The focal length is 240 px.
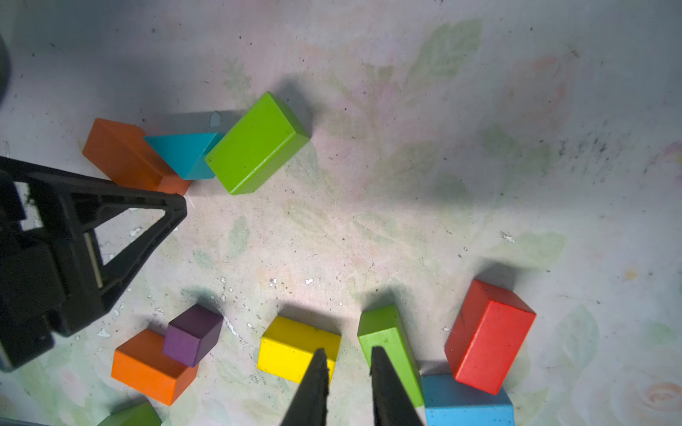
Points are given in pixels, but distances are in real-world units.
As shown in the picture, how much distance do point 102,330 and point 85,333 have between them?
0.02 meters

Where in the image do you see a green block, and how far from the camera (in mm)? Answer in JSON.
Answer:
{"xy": [387, 332], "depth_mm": 163}

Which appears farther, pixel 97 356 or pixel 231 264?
pixel 97 356

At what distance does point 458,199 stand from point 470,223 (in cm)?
1.8

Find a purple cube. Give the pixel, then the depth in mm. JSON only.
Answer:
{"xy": [192, 335], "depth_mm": 189}

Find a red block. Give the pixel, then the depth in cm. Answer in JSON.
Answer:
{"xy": [487, 335], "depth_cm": 15.3}

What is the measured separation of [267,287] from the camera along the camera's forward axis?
8.01 inches

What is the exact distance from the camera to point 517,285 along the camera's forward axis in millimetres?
173

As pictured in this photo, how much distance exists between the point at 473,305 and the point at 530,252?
0.173ft

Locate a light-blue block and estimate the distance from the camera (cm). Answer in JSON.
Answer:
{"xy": [465, 401], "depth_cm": 17.0}

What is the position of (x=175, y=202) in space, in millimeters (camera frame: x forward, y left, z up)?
(151, 105, 9)

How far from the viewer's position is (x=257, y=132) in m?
0.15

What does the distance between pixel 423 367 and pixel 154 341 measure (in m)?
0.24

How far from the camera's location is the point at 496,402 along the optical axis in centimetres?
16.5

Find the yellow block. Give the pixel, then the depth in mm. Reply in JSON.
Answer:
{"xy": [291, 351], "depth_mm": 178}

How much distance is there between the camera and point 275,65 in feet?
0.56

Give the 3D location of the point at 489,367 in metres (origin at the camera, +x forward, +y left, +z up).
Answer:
(0.157, -0.096, -0.092)

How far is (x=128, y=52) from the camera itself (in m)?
0.18

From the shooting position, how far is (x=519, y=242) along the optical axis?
0.549 ft

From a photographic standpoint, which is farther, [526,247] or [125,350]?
[125,350]

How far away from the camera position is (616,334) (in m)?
0.17

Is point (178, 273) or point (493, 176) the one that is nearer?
point (493, 176)
